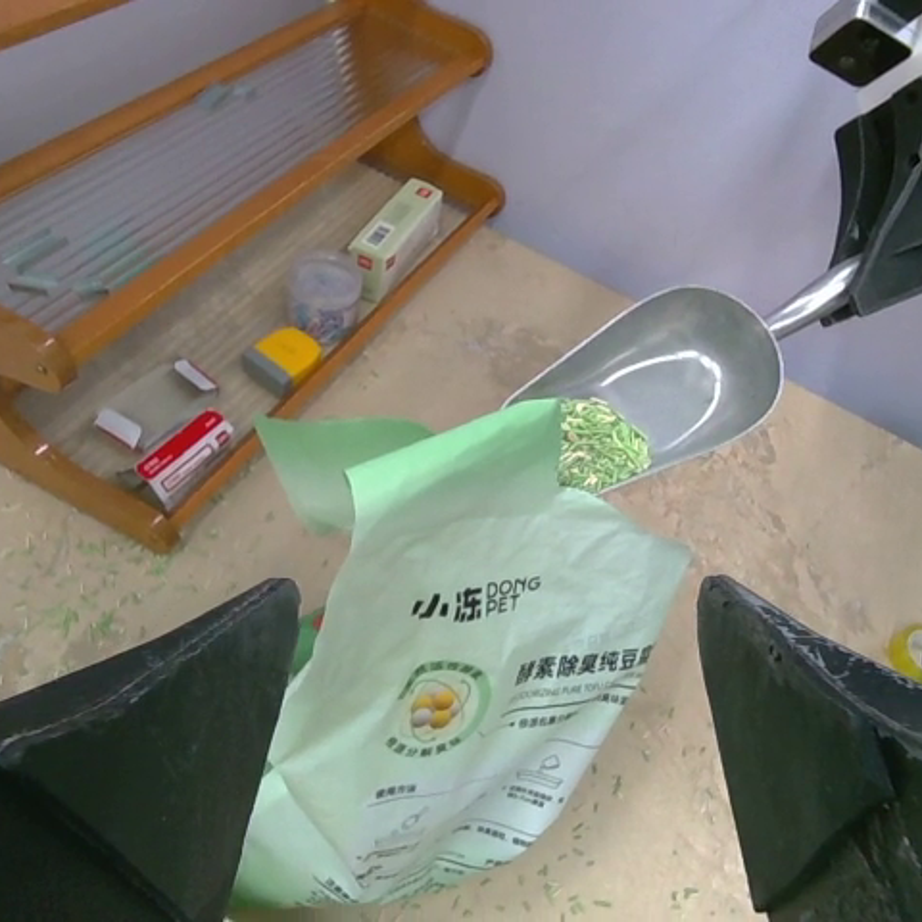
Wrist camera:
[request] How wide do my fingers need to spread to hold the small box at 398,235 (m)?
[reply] 0.051m
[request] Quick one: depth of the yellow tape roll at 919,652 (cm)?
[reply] 57.5cm
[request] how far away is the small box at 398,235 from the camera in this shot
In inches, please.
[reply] 25.5in
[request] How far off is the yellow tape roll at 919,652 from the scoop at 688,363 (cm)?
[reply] 35.1cm
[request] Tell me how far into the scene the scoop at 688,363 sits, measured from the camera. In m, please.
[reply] 0.383m
